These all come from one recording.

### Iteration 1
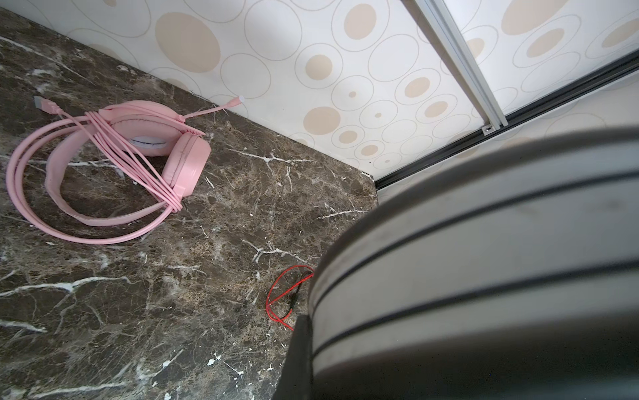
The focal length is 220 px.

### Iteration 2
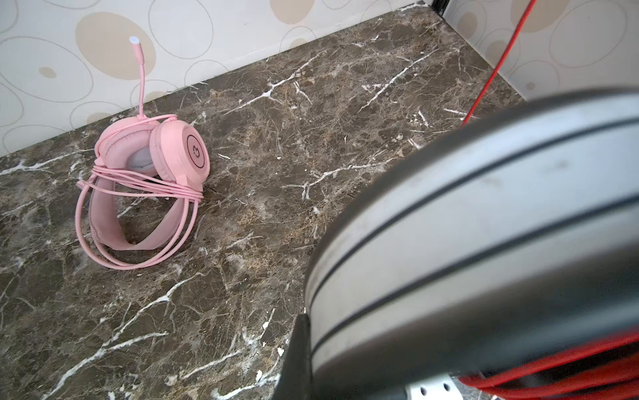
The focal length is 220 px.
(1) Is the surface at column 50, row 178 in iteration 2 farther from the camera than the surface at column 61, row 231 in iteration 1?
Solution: Yes
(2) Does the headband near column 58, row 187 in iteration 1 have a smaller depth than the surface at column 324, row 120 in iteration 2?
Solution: Yes
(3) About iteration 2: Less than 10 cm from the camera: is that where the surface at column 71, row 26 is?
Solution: No
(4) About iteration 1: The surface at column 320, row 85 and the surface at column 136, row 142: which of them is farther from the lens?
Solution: The surface at column 320, row 85
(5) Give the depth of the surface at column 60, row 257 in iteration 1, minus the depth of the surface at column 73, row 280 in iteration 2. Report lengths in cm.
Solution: -5.8 cm
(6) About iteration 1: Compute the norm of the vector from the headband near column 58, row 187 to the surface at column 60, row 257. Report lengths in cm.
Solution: ~8.5 cm
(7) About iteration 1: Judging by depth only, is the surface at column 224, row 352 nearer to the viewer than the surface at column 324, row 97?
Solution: Yes
